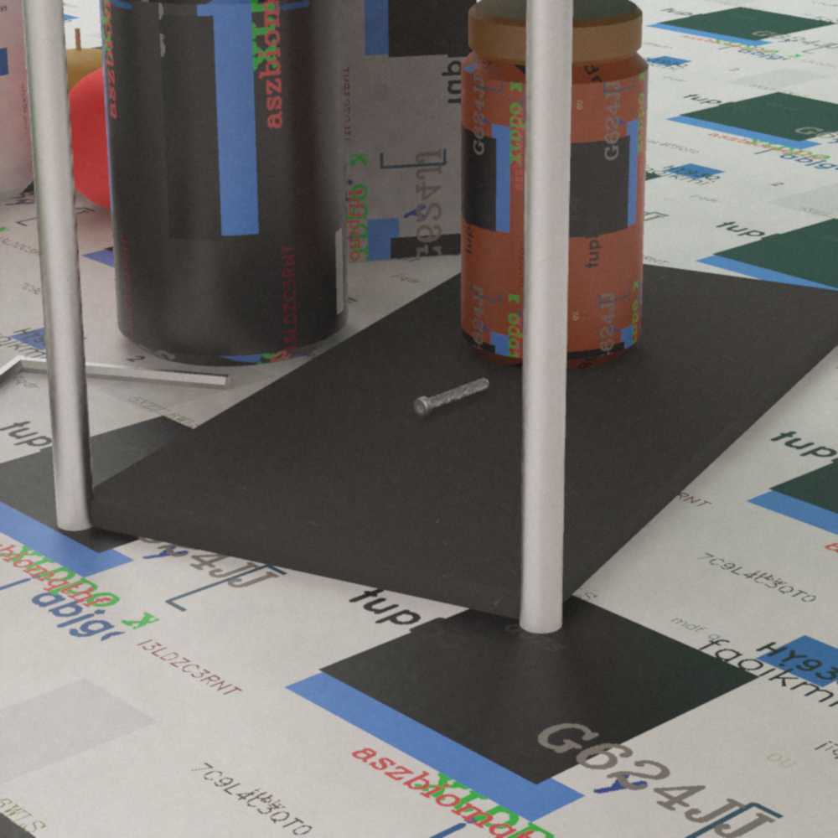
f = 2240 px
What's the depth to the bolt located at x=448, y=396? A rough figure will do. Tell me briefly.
Approximately 739 mm.

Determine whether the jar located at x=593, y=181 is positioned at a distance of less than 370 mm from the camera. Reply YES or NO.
NO.

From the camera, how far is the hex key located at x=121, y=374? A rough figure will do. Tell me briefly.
Roughly 789 mm from the viewpoint.

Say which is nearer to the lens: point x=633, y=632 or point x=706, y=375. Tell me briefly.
Point x=633, y=632, I think.

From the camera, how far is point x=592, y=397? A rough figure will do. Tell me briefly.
749 mm, roughly.

